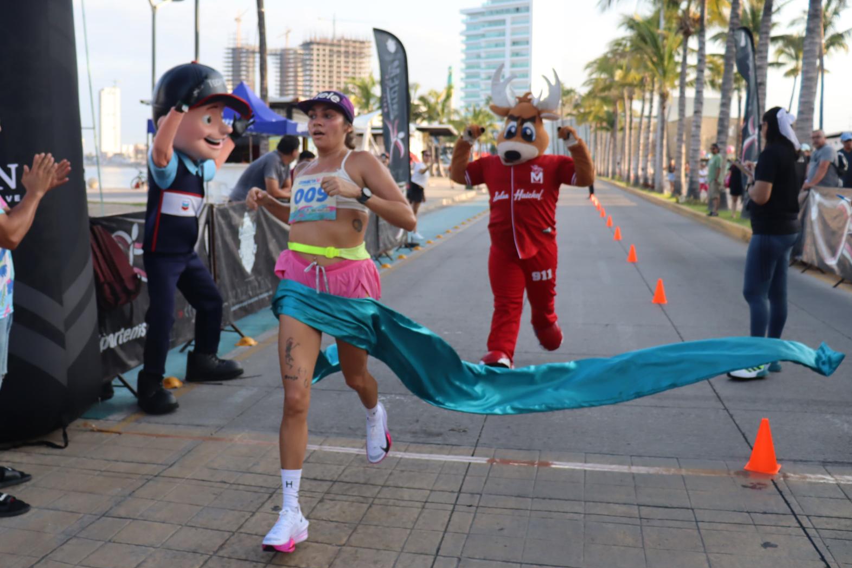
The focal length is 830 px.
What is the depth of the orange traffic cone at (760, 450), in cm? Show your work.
Endpoints: (767, 418), (748, 471)
Actual size ≈ 30.6 cm
Size in pixels = √((767 − 748)² + (471 − 418)²) = 56 px
Depth = focal length × actual size ÷ size in pixels = 830 × 30.6 ÷ 56 = 453.5 cm
